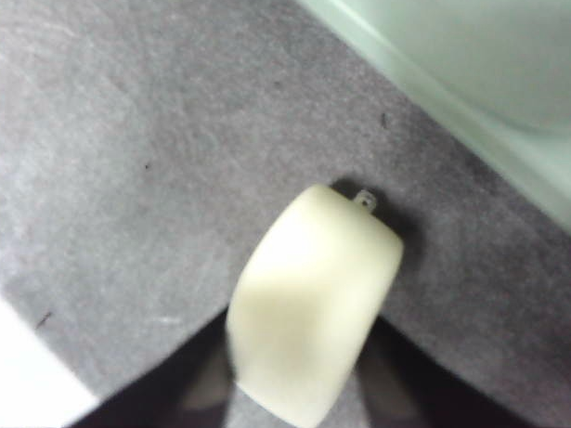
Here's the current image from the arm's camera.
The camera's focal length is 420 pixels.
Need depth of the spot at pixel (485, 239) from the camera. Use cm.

About 12.5 cm

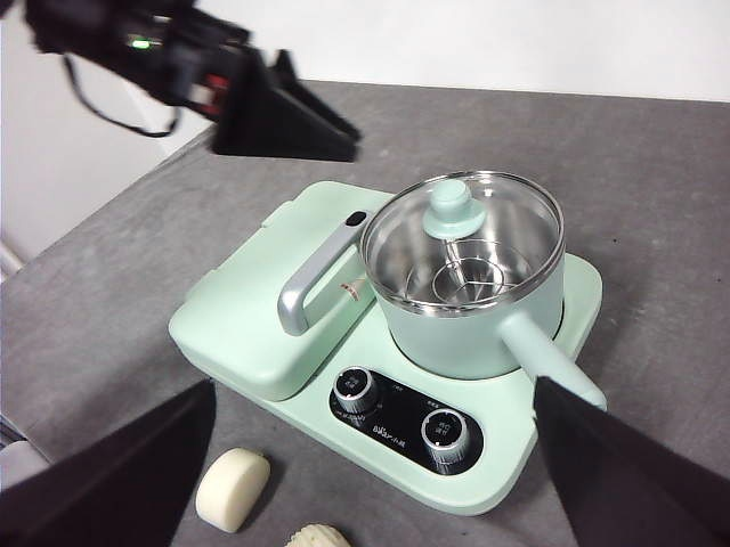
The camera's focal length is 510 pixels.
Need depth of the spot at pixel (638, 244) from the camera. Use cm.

About 53.5 cm

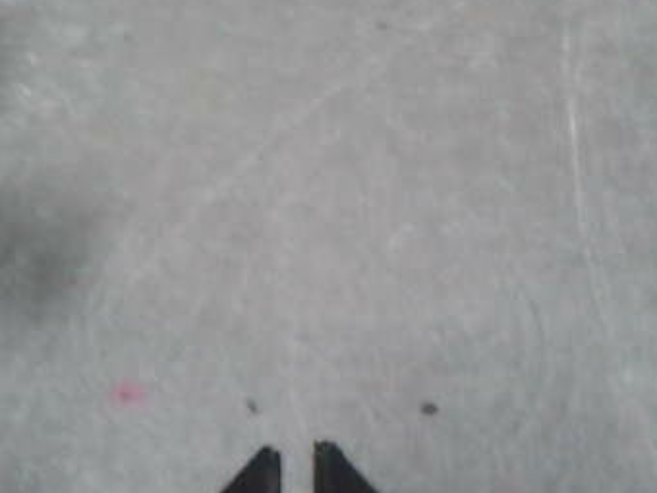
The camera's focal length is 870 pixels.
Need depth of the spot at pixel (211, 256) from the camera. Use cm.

About 30.0 cm

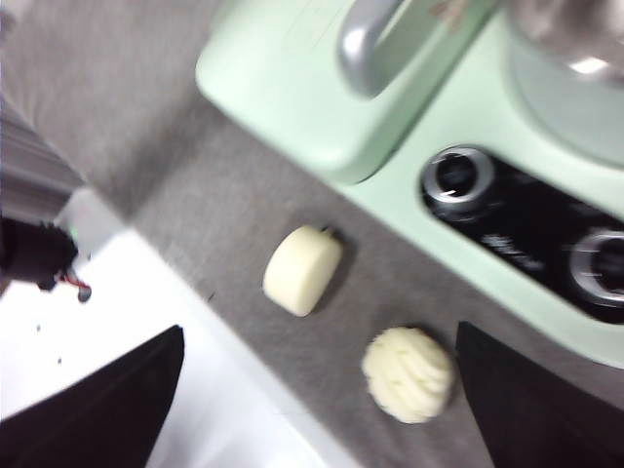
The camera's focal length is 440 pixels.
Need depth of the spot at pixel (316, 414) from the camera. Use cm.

About 32.0 cm

